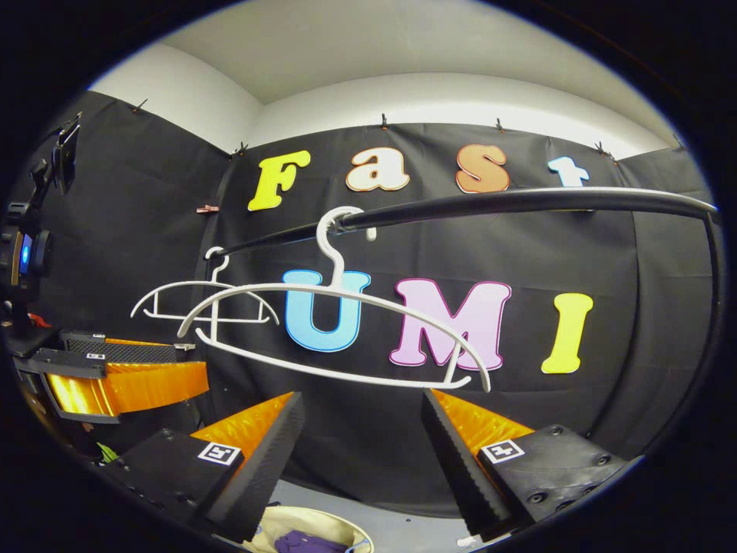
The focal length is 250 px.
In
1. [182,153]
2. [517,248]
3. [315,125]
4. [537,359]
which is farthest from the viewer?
[315,125]

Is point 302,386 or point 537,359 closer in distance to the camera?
point 537,359

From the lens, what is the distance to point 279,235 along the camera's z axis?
12.23 inches

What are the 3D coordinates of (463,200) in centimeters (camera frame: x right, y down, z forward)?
(7.0, -6.4, 16.3)

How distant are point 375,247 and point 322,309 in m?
0.287

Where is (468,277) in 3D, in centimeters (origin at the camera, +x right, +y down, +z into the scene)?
(28.9, 0.3, 66.5)

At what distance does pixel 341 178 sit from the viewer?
860 mm

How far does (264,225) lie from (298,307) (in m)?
0.399

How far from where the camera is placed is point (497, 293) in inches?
24.54

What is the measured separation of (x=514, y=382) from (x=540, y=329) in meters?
0.187

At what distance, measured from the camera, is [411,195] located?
2.537ft

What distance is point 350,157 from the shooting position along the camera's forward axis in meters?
0.877

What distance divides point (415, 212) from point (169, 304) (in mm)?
1022

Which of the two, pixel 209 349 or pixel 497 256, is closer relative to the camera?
pixel 497 256

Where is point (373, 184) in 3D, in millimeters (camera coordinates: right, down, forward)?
(20, -372, 821)

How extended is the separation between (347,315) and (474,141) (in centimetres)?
88.4

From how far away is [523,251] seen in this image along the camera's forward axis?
63.0cm

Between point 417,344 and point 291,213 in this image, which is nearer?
point 417,344

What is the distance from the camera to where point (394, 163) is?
82.1 cm

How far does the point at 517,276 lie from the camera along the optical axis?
2.033ft

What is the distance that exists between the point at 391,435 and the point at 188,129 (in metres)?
1.903

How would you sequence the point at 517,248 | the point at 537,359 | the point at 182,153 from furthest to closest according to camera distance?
1. the point at 182,153
2. the point at 517,248
3. the point at 537,359

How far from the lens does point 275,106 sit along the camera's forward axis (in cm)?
132.6
